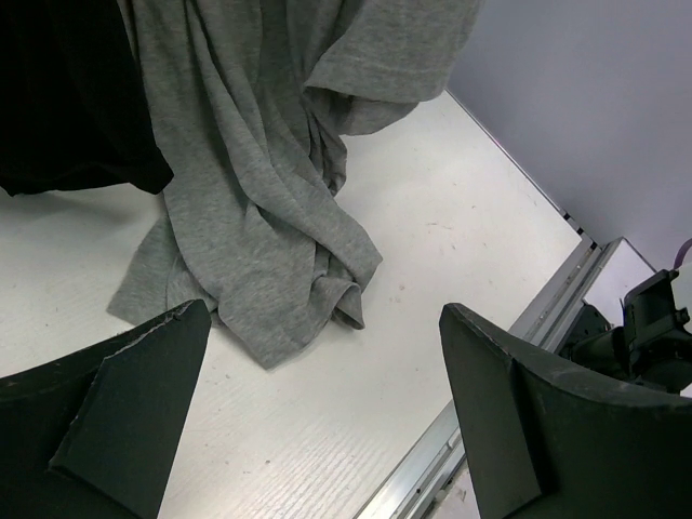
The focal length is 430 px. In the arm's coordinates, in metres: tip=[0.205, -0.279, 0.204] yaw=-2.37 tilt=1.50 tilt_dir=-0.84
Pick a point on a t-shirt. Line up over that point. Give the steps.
T-shirt: at (255, 83)
Spot straight below the gripper: (212, 428)
Error right in the image ~ -0.027 m (measured parallel to the ground, though from here the point appears right of the landing spot)
Error up in the image ~ 0.262 m
Image right, in the arm's axes = (cos(yaw), sin(yaw)) = (cos(-2.37), sin(-2.37)) = (-0.717, -0.697)
Image up, in the arm's axes = (-sin(yaw), cos(yaw)) = (0.697, -0.717)
Move = error right * image right + error up * image up = -0.027 * (-0.717, -0.697) + 0.262 * (0.697, -0.717) = (0.202, -0.169) m
New position = tip + move = (0.205, -0.279) + (0.202, -0.169) = (0.407, -0.448) m
Length of the move = sqrt(0.202**2 + (-0.169)**2) = 0.263 m
Already lined up (within 0.02 m)? 0.263 >= 0.02, so no
